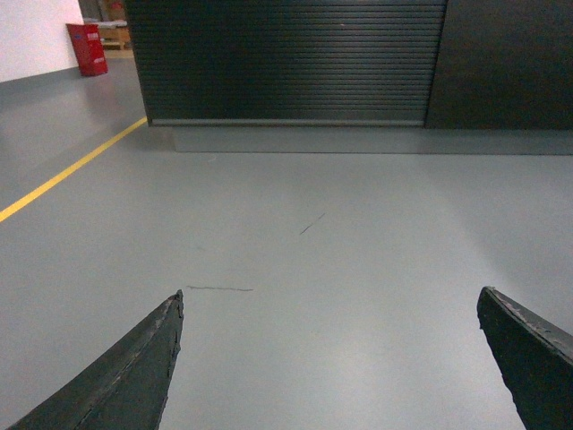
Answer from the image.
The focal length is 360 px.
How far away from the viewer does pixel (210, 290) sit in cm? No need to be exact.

95

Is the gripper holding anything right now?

No, it isn't holding anything

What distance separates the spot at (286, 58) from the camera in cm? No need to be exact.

153

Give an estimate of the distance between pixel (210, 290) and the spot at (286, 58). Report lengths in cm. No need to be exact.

108

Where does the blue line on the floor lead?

The line is yellow, and it runs toward the back on the left

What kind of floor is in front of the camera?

A smooth, plain grey floor

